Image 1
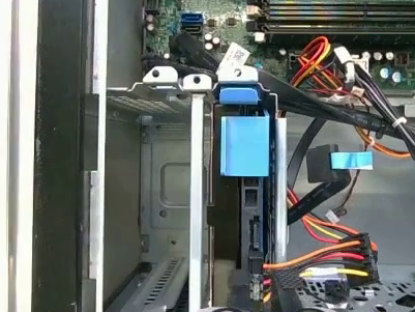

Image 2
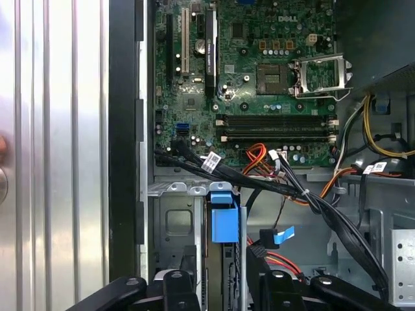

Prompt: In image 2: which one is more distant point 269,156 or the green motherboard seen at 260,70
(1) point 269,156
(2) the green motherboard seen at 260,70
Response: (2)

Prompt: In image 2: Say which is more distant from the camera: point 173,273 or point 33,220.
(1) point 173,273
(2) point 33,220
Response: (2)

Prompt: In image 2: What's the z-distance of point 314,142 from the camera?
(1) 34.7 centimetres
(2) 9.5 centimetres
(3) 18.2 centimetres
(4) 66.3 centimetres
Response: (1)

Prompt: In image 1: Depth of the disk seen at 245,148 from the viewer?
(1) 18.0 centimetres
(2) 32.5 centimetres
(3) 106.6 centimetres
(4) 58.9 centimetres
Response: (1)

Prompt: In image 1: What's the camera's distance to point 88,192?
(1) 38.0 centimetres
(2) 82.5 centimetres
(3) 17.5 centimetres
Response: (3)

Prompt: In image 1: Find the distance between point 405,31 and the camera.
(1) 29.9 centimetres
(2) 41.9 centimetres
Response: (1)

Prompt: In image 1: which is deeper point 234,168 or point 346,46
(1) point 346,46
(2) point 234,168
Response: (1)

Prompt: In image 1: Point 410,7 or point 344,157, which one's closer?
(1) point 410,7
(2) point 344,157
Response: (2)

